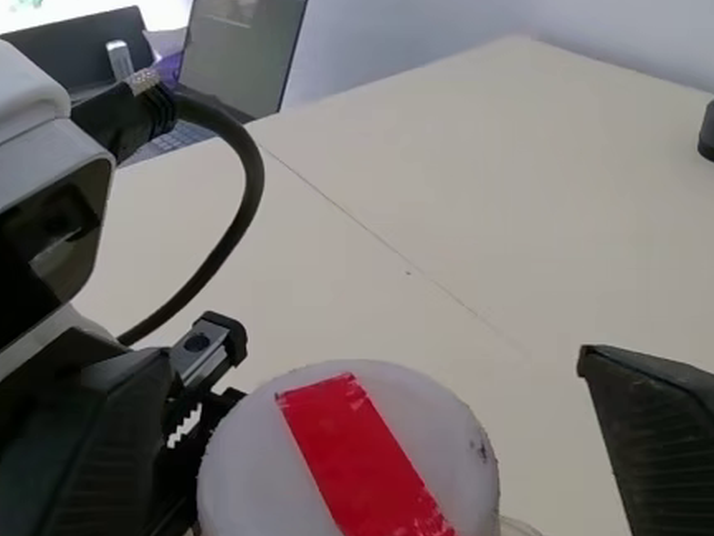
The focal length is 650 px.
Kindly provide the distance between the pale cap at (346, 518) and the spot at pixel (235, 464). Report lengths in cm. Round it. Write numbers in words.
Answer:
Two centimetres.
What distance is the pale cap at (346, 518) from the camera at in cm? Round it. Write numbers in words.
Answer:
Seven centimetres.
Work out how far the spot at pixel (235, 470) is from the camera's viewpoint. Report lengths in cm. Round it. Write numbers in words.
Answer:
Eight centimetres.
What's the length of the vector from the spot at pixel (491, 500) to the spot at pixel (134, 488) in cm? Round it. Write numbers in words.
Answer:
Four centimetres.
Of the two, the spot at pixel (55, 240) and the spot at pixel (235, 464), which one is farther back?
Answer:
The spot at pixel (55, 240).
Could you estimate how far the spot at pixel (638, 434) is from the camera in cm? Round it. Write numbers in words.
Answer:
Nine centimetres.
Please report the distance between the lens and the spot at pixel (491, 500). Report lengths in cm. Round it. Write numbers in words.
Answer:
Eight centimetres.
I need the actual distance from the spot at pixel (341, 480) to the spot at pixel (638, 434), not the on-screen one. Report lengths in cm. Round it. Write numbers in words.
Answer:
Four centimetres.
